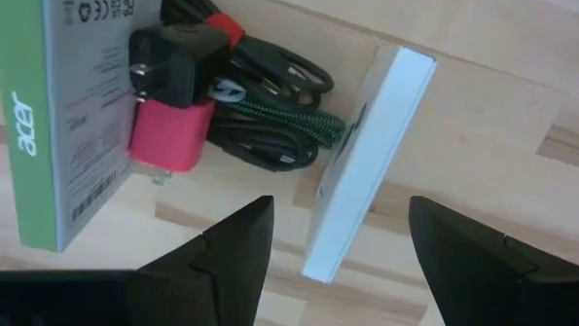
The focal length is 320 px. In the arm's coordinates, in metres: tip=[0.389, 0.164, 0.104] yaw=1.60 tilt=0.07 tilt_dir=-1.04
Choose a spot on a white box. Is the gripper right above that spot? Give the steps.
White box: at (370, 161)
Going straight down, the gripper lands at: (341, 168)
Error right in the image ≈ 0.012 m
Error up in the image ≈ 0.005 m
Image right, in the arm's axes = (cos(yaw), sin(yaw)) = (cos(1.60), sin(1.60)) = (-0.029, 1.000)
Image up, in the arm's axes = (-sin(yaw), cos(yaw)) = (-1.000, -0.029)
Move = error right × image right + error up × image up = 0.012 × (-0.029, 1.000) + 0.005 × (-1.000, -0.029) = (-0.005, 0.012) m
Target = tip + move = (0.389, 0.164) + (-0.005, 0.012) = (0.384, 0.176) m
Length of the move = √((-0.005)² + 0.012²) = 0.013 m
Lined up (within 0.02 m)? 0.013 < 0.02, so yes
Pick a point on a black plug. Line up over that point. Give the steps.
Black plug: at (175, 48)
Going straight down, the gripper lands at: (341, 168)
Error right in the image ≈ -0.074 m
Error up in the image ≈ 0.048 m
Image right, in the arm's axes = (cos(yaw), sin(yaw)) = (cos(1.60), sin(1.60)) = (-0.029, 1.000)
Image up, in the arm's axes = (-sin(yaw), cos(yaw)) = (-1.000, -0.029)
Move = error right × image right + error up × image up = -0.074 × (-0.029, 1.000) + 0.048 × (-1.000, -0.029) = (-0.046, -0.075) m
Target = tip + move = (0.389, 0.164) + (-0.046, -0.075) = (0.343, 0.089) m
Length of the move = √((-0.046)² + (-0.075)²) = 0.088 m
Already lined up (within 0.02 m)? 0.088 ≥ 0.02, so no
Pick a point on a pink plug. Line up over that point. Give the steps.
Pink plug: at (171, 135)
Going straight down, the gripper lands at: (341, 168)
Error right in the image ≈ -0.087 m
Error up in the image ≈ 0.005 m
Image right, in the arm's axes = (cos(yaw), sin(yaw)) = (cos(1.60), sin(1.60)) = (-0.029, 1.000)
Image up, in the arm's axes = (-sin(yaw), cos(yaw)) = (-1.000, -0.029)
Move = error right × image right + error up × image up = -0.087 × (-0.029, 1.000) + 0.005 × (-1.000, -0.029) = (-0.002, -0.087) m
Target = tip + move = (0.389, 0.164) + (-0.002, -0.087) = (0.387, 0.077) m
Length of the move = √((-0.002)² + (-0.087)²) = 0.087 m
Already lined up (within 0.02 m)? 0.087 ≥ 0.02, so no
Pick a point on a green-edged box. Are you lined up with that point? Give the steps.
Green-edged box: at (67, 102)
Going straight down, the gripper lands at: (341, 168)
Error right in the image ≈ -0.096 m
Error up in the image ≈ 0.033 m
Image right, in the arm's axes = (cos(yaw), sin(yaw)) = (cos(1.60), sin(1.60)) = (-0.029, 1.000)
Image up, in the arm's axes = (-sin(yaw), cos(yaw)) = (-1.000, -0.029)
Move = error right × image right + error up × image up = -0.096 × (-0.029, 1.000) + 0.033 × (-1.000, -0.029) = (-0.030, -0.097) m
Target = tip + move = (0.389, 0.164) + (-0.030, -0.097) = (0.359, 0.067) m
Length of the move = √((-0.030)² + (-0.097)²) = 0.102 m
Lined up (within 0.02 m)? 0.102 ≥ 0.02, so no
